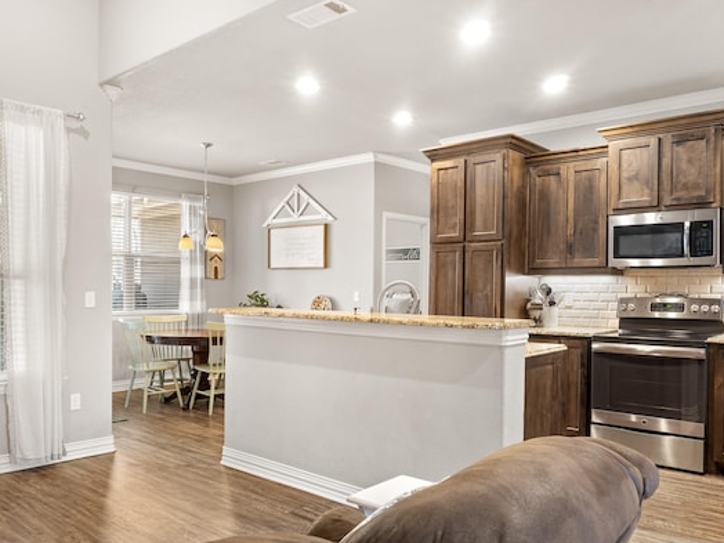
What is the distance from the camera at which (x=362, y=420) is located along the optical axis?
3.33 metres

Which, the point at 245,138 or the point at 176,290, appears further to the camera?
the point at 176,290

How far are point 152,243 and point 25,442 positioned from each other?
3932mm

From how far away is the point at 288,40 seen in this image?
3.70m

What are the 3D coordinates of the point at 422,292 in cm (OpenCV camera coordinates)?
(77, 27, 772)

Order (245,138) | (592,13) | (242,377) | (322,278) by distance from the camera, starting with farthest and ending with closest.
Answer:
1. (322,278)
2. (245,138)
3. (242,377)
4. (592,13)

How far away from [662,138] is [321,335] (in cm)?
295

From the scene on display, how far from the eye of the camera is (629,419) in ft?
14.3

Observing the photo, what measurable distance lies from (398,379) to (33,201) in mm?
2706

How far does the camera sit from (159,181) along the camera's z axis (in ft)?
25.0

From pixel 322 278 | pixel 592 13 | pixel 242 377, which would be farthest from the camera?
pixel 322 278

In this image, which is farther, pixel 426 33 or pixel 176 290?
pixel 176 290

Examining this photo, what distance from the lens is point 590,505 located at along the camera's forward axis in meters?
0.96

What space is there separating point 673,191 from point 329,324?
279cm

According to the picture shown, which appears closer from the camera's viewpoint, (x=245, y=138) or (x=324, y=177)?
(x=245, y=138)

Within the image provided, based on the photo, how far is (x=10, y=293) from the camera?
3865mm

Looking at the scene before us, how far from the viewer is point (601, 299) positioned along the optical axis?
5112 millimetres

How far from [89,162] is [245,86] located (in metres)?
1.28

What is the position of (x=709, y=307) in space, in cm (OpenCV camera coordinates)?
(258, 27, 448)

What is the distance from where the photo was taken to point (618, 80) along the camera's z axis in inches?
172

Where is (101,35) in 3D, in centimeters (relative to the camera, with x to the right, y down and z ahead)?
(-191, -173, 438)

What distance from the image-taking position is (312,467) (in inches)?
141

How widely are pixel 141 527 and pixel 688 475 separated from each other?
3491 mm
